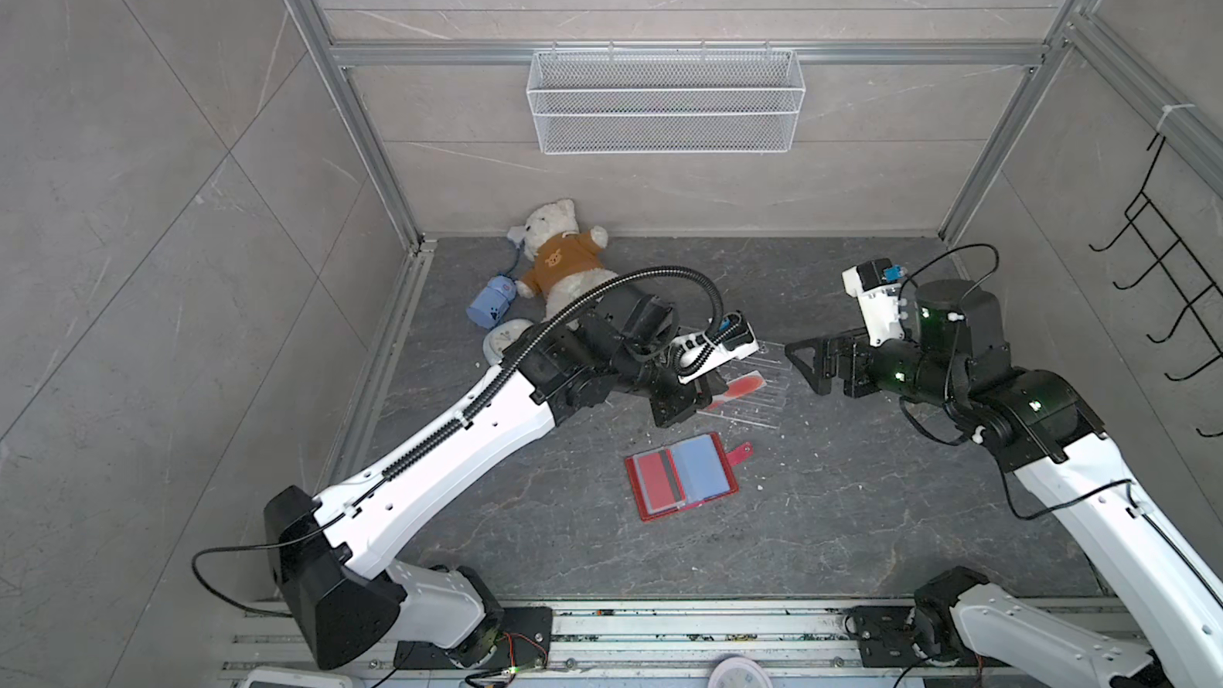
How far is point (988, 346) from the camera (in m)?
0.51
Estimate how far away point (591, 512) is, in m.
0.86
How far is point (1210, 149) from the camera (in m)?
0.66
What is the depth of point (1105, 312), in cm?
87.5
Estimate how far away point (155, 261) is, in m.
0.63
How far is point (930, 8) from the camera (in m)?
0.90
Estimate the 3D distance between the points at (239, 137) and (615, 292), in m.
0.61
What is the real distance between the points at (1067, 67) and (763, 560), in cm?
93.1
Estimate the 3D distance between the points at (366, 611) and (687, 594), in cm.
49.7
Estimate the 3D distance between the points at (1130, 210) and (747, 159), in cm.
61.0
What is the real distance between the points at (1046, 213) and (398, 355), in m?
1.20
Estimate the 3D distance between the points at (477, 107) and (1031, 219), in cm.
103.2
